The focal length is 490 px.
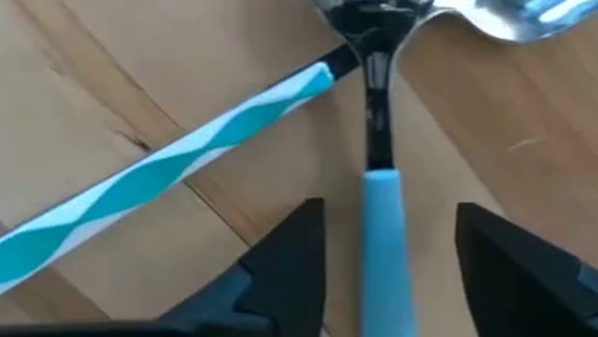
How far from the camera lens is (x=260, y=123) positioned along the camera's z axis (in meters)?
0.097

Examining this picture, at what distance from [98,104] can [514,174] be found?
94 millimetres

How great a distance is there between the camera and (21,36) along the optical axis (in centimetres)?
10.3

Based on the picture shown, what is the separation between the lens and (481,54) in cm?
10.0

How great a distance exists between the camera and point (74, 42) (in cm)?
10.3

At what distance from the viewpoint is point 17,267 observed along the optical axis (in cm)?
10.6

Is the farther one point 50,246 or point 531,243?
point 50,246

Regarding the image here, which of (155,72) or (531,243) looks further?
(155,72)

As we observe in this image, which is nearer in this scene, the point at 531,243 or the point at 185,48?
the point at 531,243

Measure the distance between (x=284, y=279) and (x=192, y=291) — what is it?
5.8cm

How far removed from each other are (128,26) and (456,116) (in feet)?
0.235

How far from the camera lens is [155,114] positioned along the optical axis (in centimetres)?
10.7

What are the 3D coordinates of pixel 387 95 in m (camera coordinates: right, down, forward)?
(0.017, -0.014, 0.090)

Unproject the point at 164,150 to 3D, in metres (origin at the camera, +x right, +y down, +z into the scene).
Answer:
(-0.026, -0.004, 0.099)

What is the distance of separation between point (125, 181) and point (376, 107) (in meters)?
0.051

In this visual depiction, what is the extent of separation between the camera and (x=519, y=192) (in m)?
0.109

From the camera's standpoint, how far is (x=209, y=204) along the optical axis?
113mm

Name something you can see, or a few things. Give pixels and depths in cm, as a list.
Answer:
- teal-striped handle (126, 204): 10.3 cm
- light-blue spoon handle (384, 240): 9.5 cm
